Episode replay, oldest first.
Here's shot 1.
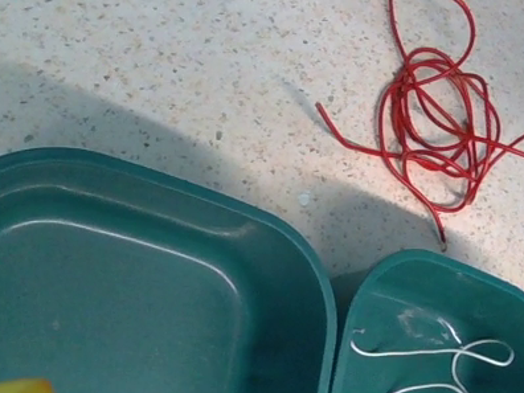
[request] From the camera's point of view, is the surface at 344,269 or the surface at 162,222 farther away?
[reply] The surface at 344,269
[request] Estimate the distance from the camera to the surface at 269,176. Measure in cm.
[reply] 30.3 cm
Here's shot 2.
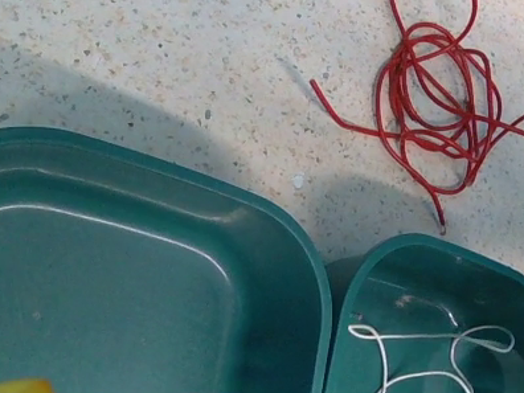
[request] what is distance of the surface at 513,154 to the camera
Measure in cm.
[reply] 39.8 cm
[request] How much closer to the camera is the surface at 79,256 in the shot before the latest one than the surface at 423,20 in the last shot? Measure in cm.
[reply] 12.5 cm
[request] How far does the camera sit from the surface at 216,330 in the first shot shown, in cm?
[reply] 26.6 cm
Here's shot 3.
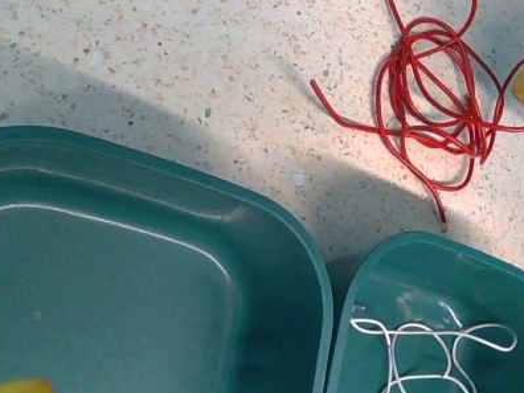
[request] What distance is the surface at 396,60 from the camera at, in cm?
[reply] 34.4 cm
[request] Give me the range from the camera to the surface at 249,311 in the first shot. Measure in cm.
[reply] 27.2 cm
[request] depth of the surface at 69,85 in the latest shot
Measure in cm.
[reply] 24.7 cm
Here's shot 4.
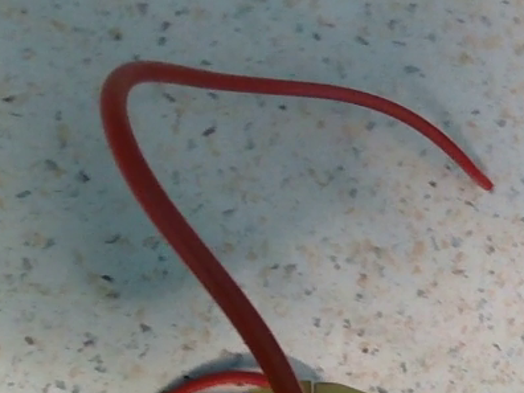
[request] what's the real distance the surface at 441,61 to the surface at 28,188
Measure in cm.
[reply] 10.3 cm
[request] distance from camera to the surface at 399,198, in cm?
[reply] 13.3 cm
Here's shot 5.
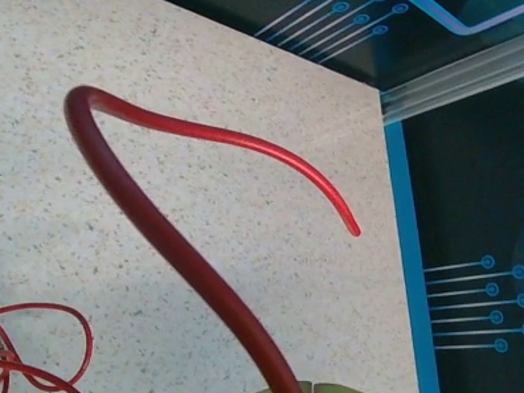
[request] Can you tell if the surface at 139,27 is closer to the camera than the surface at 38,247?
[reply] No
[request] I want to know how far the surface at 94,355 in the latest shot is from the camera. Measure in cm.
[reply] 37.4 cm
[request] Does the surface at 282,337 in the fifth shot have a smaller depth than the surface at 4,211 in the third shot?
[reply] No
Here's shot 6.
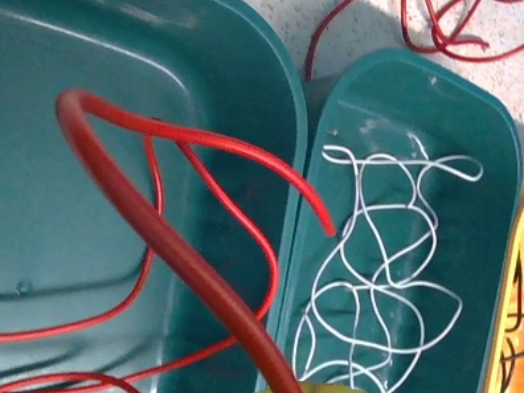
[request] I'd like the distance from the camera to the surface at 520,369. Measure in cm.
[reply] 42.1 cm
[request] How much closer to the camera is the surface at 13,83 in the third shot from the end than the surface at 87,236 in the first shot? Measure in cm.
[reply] 14.4 cm
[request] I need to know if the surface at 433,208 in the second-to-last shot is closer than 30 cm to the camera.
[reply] No
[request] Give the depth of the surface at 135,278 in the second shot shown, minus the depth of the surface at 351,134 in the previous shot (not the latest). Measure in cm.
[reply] -41.7 cm
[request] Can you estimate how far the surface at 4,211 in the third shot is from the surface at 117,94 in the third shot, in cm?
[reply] 7.5 cm
